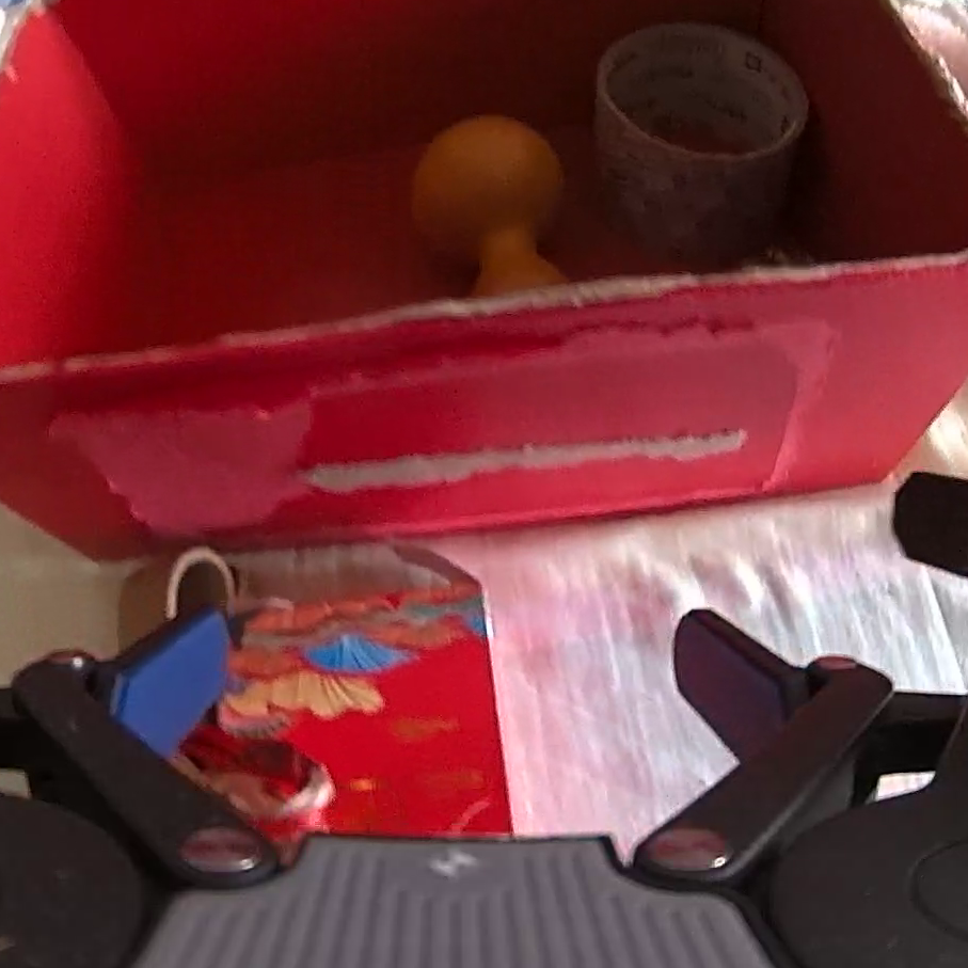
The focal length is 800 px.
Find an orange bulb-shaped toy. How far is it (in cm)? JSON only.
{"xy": [489, 196], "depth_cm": 26.7}
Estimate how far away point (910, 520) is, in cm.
13.9
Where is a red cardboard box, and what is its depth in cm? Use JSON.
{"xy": [435, 453], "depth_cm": 20.2}
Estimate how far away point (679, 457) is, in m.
0.213
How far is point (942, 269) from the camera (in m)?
0.142
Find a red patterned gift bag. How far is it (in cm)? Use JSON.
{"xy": [371, 698], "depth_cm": 20.3}
